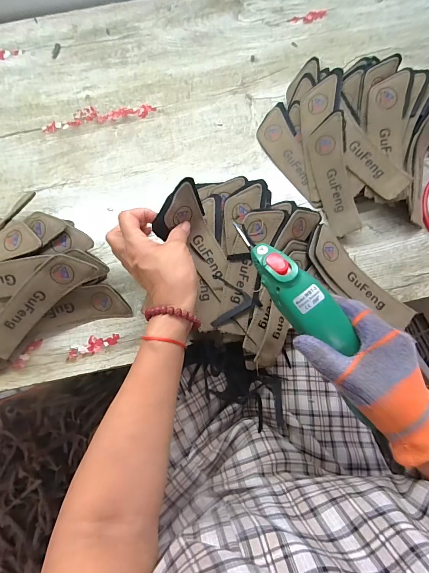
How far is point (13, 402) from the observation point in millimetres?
920

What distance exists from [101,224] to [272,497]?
0.377m

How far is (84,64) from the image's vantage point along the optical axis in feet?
1.716

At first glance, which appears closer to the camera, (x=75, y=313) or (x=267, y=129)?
(x=75, y=313)

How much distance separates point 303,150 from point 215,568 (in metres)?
0.460

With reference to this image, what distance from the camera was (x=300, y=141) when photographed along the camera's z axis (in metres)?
0.455

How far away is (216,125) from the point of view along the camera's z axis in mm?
487

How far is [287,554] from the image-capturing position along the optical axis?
0.667 feet

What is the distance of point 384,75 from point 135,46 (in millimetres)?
391

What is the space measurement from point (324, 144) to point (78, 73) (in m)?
0.409

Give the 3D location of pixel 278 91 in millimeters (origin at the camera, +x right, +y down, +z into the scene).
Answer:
(98, -301, 495)

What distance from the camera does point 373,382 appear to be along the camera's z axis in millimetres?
258

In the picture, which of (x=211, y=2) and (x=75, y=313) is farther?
(x=211, y=2)

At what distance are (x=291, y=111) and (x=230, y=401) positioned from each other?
415 mm

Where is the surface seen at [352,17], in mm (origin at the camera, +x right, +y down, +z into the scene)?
(231, -451, 538)

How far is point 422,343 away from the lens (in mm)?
814

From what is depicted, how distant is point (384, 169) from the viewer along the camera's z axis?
0.402 metres

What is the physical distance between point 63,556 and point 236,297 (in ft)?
0.886

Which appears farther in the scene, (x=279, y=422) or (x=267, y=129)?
(x=267, y=129)

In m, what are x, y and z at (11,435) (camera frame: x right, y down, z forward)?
(-0.534, 0.391, 0.843)

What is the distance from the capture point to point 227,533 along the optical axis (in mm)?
222

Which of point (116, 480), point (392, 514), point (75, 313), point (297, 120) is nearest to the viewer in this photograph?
point (392, 514)

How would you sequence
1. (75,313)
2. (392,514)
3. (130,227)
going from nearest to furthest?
(392,514) < (130,227) < (75,313)
